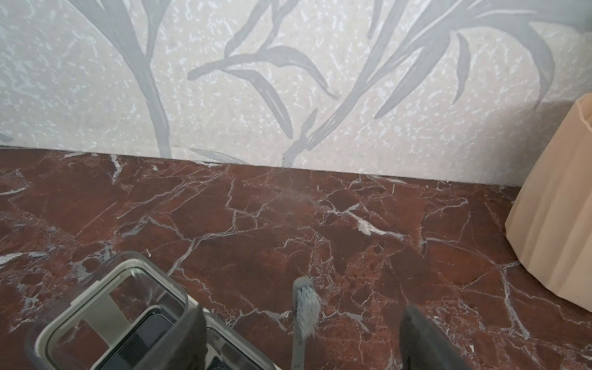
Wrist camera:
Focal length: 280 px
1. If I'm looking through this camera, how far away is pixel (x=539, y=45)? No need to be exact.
353 mm
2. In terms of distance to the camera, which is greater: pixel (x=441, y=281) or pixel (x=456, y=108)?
pixel (x=456, y=108)
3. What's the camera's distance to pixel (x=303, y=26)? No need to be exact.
343 mm
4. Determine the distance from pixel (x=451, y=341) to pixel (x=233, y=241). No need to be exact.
269 mm
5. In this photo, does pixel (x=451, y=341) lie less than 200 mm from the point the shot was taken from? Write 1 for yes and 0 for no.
0
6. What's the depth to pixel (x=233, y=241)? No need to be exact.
371 mm
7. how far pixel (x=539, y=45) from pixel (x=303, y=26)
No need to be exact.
313 mm
